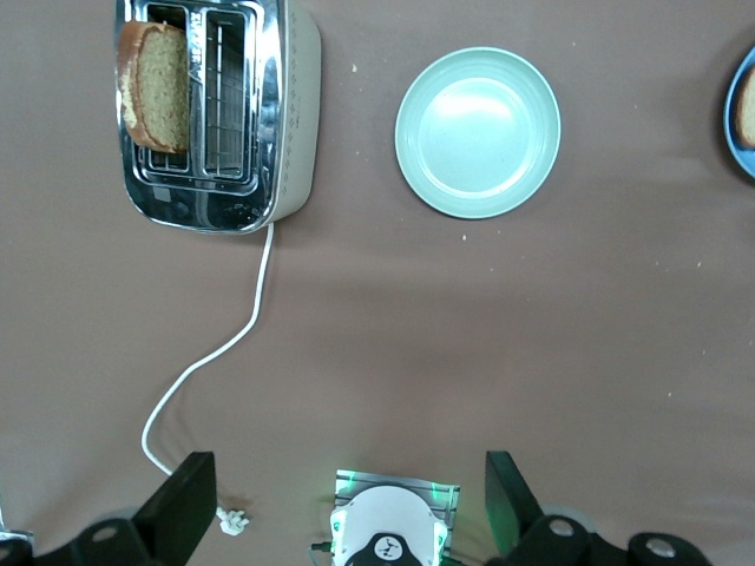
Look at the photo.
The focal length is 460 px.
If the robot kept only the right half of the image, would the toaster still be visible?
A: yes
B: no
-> B
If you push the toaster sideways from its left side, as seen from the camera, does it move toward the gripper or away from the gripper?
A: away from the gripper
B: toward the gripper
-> B
